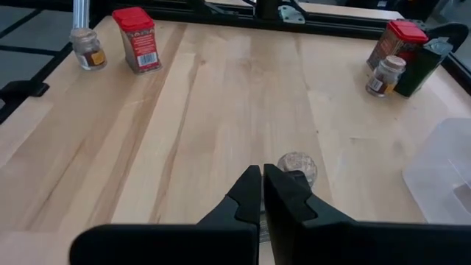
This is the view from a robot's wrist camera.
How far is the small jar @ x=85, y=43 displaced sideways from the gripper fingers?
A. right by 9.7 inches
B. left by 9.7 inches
B
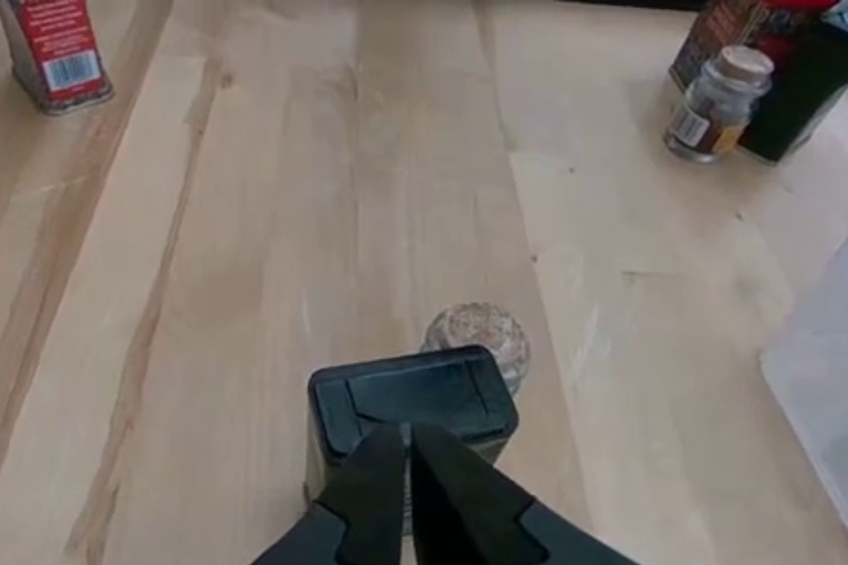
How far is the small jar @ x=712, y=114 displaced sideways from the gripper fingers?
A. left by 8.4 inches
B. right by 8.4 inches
B
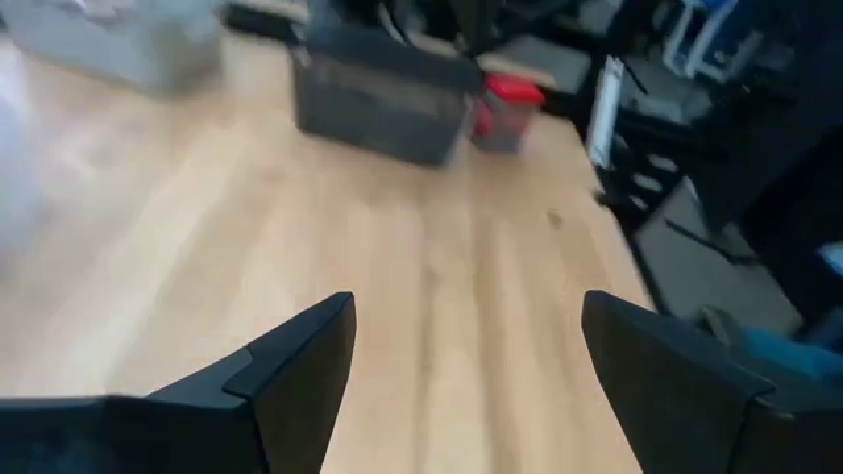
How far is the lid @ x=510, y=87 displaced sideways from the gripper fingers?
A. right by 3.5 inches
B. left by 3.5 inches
A
